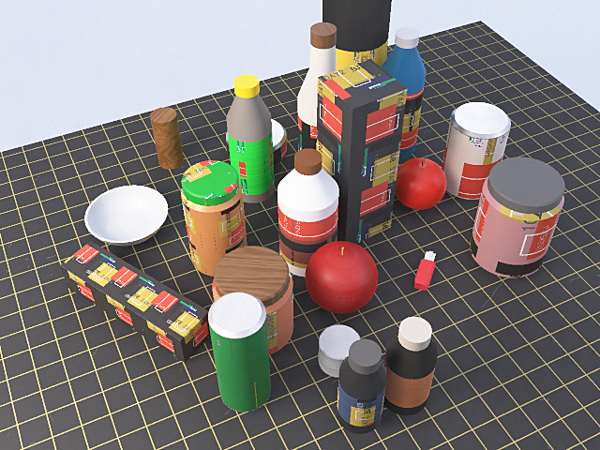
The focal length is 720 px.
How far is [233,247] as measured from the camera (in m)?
0.83

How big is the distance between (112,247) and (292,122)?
13.28 inches

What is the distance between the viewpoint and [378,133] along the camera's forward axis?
0.79 metres

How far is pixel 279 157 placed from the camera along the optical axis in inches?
39.13

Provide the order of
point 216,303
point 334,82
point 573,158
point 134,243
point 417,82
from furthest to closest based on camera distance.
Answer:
1. point 573,158
2. point 417,82
3. point 134,243
4. point 334,82
5. point 216,303

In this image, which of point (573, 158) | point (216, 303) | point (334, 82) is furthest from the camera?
point (573, 158)

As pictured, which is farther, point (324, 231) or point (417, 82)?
point (417, 82)

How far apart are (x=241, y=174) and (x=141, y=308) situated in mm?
232

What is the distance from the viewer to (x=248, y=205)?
0.94 meters

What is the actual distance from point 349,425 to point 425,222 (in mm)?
314

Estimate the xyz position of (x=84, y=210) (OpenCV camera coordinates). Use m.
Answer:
(-0.282, -0.019, 0.941)

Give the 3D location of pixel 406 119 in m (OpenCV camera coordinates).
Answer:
(0.143, -0.142, 0.963)

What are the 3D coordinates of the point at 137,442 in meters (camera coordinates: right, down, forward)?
(-0.161, 0.214, 0.708)

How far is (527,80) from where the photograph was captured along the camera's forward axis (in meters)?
1.15

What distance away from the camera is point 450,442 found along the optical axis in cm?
70.6

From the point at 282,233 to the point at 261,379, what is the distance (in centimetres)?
19.2

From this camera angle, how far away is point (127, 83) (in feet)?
9.15

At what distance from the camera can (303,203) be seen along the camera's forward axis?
2.555 ft

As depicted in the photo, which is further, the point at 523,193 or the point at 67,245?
the point at 67,245

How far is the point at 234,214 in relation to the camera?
0.80 m

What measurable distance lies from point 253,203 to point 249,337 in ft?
1.09

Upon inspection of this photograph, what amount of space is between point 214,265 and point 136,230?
0.14 meters

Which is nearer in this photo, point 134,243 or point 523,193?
point 523,193
